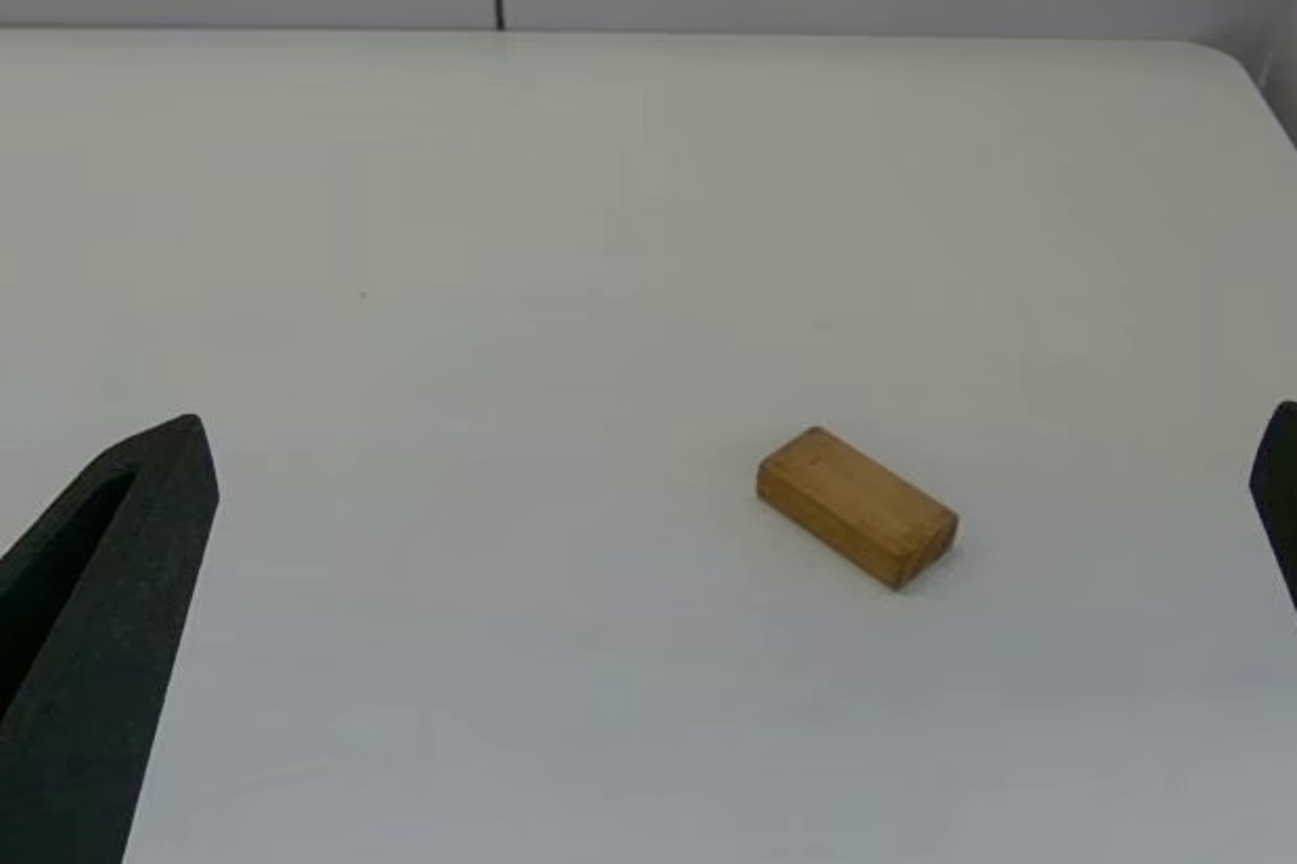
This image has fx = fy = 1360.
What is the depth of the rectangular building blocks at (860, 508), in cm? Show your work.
Physical size ~ 5.9 cm
Opposite edges: (776, 450), (936, 561)
Size in pixels = sqrt((936 - 776)**2 + (561 - 450)**2) = 195 px
Depth = focal length * physical size / size in pixels = 1360 * 5.9 / 195 = 41.1 cm
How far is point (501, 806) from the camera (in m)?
0.333
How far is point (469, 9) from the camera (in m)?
0.680
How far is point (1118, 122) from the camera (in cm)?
60.2
